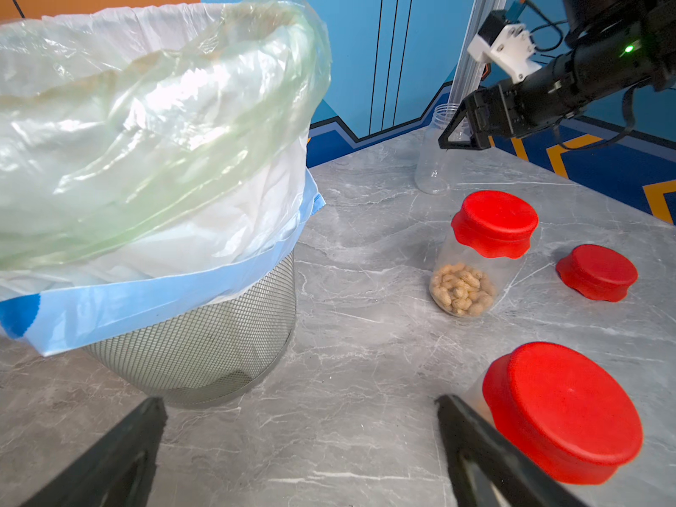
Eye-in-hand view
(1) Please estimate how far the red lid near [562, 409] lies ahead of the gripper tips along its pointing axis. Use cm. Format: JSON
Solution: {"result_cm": 4.5}
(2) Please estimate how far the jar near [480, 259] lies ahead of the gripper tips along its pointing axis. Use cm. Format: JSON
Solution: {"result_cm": 18.8}
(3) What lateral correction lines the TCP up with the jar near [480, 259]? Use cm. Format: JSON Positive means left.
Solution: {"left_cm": -17.7}
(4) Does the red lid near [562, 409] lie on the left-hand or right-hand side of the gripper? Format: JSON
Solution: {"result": "right"}
